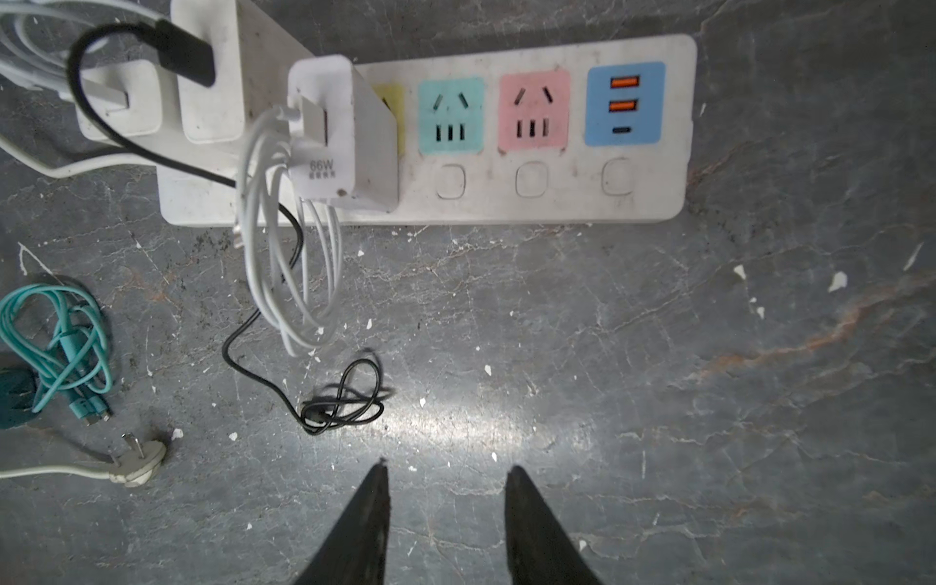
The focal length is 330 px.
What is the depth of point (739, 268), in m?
0.182
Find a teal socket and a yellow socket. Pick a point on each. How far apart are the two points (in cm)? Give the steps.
Teal socket: pixel (450, 114), depth ≈ 17.0 cm
Yellow socket: pixel (396, 106), depth ≈ 17.3 cm
Difference across the image ≈ 2.9 cm
Depth difference = 17.3 - 17.0 = 0.3 cm
Total distance = √(difference across the image² + depth difference²) = √(2.9² + 0.3²) = 2.9 cm
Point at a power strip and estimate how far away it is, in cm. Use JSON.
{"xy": [505, 202], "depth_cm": 17.1}
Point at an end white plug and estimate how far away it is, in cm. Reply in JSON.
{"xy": [122, 100], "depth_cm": 13.0}
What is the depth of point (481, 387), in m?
0.216
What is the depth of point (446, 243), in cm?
20.7
